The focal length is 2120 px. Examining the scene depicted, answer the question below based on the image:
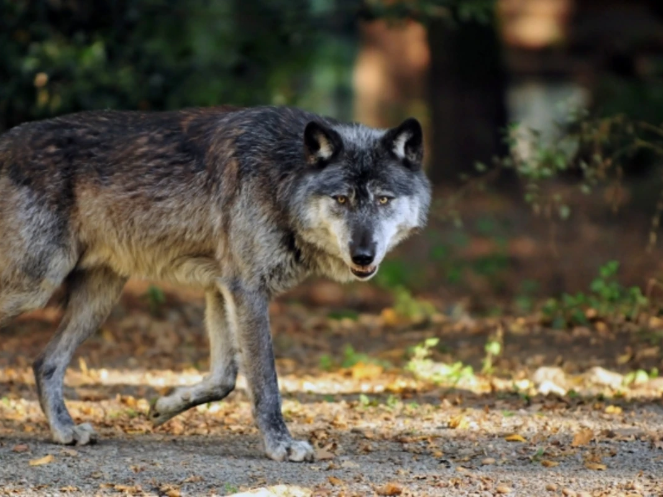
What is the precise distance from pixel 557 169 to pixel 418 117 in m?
23.9

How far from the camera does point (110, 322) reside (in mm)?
19615

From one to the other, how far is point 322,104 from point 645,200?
12.3 meters

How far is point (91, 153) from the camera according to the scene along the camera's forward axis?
1276 cm

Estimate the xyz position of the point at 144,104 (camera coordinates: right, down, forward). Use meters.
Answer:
(-1.68, -1.30, 19.04)

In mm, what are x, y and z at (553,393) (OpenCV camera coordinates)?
(1462, 956, 13961)

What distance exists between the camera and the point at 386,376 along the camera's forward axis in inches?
616

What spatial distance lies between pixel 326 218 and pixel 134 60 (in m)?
7.79

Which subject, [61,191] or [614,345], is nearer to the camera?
[61,191]

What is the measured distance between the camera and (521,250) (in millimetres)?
28373

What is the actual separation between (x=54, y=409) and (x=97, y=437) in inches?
16.7

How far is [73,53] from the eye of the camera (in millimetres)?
17708

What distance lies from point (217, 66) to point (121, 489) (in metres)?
10.3

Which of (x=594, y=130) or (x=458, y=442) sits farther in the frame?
(x=594, y=130)

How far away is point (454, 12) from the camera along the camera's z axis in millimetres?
20194

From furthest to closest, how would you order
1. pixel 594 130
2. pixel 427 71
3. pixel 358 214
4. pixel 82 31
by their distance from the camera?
pixel 427 71, pixel 82 31, pixel 594 130, pixel 358 214

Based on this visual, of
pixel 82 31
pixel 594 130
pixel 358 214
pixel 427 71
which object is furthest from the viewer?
pixel 427 71

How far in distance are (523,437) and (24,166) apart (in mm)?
3363

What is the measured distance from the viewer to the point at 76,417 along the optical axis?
13406 mm

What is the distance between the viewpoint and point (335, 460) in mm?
11180

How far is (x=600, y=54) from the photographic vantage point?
44905 mm

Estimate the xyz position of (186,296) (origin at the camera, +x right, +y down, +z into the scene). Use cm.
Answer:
(-155, 52, 2271)
